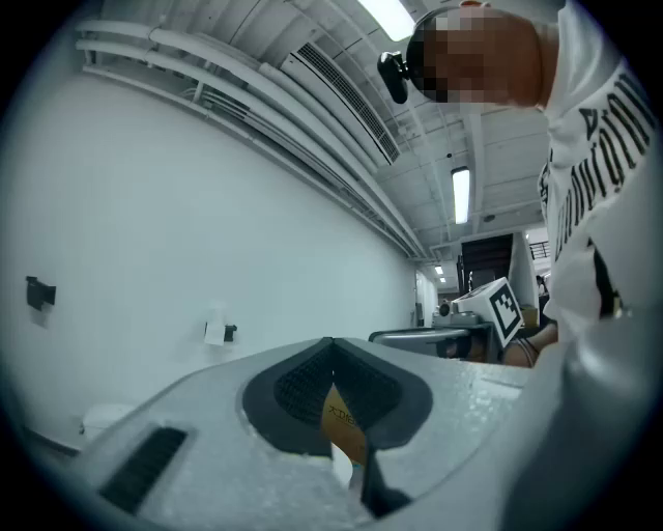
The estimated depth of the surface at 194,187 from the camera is 0.759 m.
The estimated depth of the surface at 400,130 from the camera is 1.181 m.
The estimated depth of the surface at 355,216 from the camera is 2.150 m.
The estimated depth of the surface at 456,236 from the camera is 2.961 m.
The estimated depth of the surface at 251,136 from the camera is 0.975 m.
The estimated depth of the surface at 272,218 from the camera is 1.197 m.
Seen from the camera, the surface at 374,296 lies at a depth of 2.222 m.
